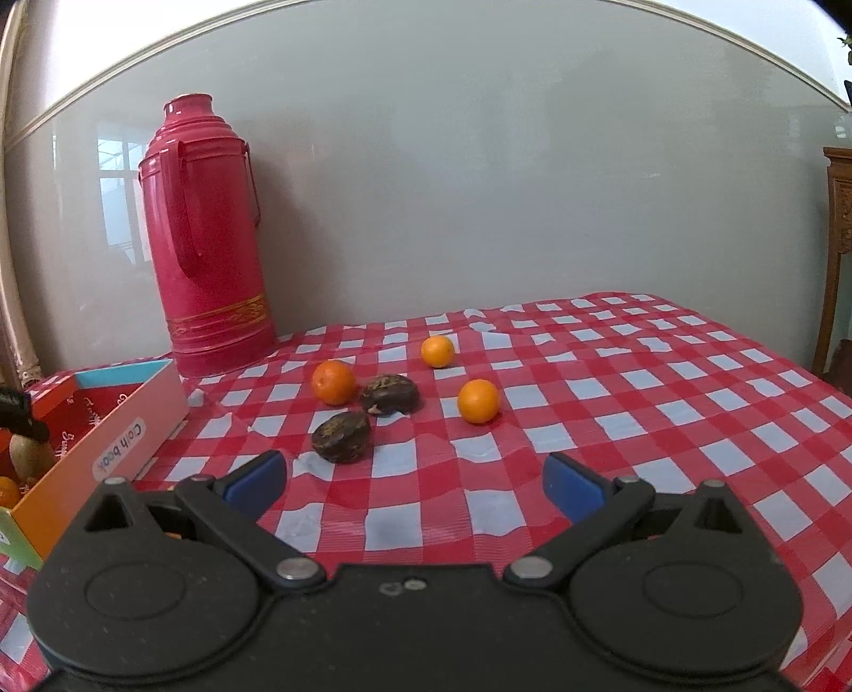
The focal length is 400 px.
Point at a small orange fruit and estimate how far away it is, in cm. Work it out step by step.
Position in the image: (477, 400)
Edges: (478, 379), (478, 423)
Size in the image = 423 - 379 = 44 px
Real size ≈ 3.2 cm
Distance from the camera = focal length · real size / size in the image = 400 · 3.2 / 44 = 29.1 cm
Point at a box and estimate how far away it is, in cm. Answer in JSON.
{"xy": [107, 419], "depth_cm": 22.5}
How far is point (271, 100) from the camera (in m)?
0.459
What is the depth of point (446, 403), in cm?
32.2
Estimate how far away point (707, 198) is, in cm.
51.7
